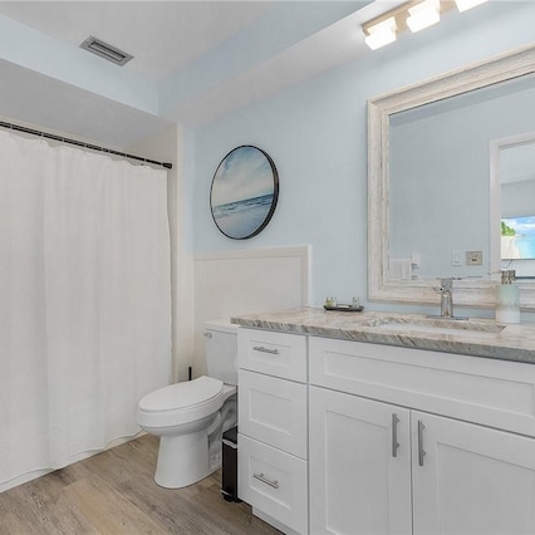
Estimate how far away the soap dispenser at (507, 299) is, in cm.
137.8
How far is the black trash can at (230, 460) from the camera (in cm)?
172.2
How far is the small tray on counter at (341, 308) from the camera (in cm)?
178.8
